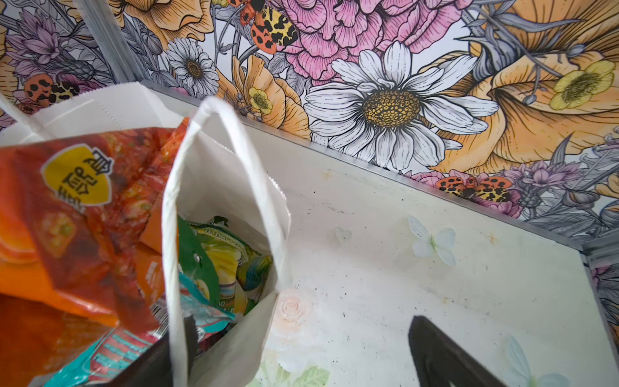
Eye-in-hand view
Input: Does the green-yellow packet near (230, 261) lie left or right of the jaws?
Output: left
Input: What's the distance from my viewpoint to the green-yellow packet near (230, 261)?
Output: 9.6 in
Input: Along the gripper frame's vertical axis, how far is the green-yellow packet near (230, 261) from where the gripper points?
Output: 2.9 in down
